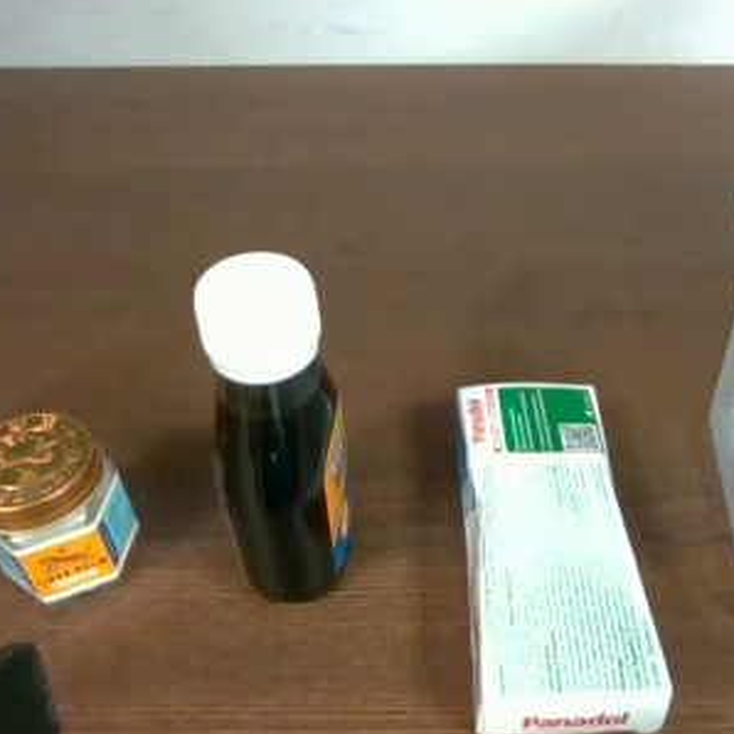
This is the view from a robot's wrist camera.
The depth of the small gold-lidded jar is 0.229 metres.
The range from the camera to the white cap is 0.196 metres.
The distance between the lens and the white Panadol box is 0.219 metres.
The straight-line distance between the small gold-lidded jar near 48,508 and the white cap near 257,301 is 0.094 metres.
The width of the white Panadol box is 0.049 metres.
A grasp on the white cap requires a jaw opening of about 0.029 metres.
